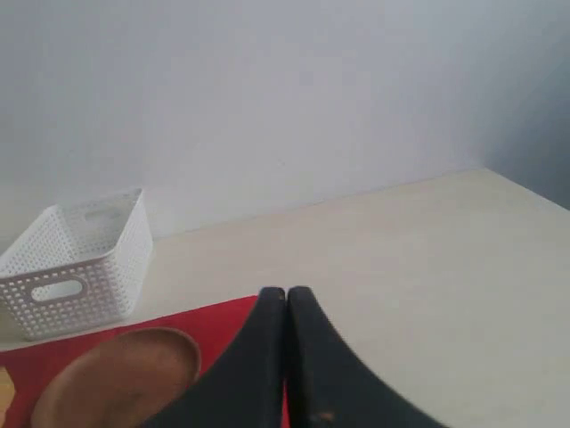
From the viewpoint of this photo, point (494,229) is 56.3 cm away.
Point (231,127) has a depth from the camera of 65.7 cm.
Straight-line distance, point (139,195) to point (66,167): 11.2 cm.
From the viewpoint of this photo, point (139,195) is 66.5 cm away.
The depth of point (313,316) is 9.7 cm.
